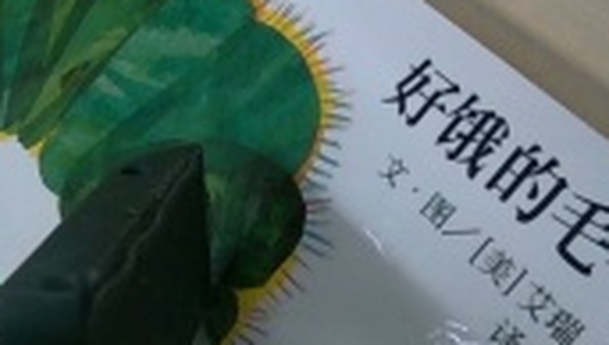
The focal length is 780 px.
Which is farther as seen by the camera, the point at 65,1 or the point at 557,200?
the point at 65,1

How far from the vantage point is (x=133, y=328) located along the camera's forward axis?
3.10 inches

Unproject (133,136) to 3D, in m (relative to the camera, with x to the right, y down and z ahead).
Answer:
(-0.028, -0.006, 0.135)

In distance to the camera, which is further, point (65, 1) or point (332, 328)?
point (65, 1)

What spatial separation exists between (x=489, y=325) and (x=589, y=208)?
0.02 metres

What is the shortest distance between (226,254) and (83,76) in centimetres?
5.6

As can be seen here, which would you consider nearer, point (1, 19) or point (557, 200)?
point (557, 200)

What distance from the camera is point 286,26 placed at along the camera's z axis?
0.12m

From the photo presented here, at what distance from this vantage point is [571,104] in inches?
4.82

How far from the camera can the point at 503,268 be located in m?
0.09

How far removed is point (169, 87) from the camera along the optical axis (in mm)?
133

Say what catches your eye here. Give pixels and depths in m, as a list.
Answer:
- book (172, 40): 0.136 m

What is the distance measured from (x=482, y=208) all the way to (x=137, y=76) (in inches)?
2.87

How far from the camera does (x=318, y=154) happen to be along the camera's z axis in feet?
0.35

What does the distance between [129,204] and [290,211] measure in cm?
2.8

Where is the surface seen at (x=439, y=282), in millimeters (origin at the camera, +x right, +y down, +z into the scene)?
(16, 13, 92)

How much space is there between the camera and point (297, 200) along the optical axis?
0.353ft

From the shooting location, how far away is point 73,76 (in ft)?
0.50
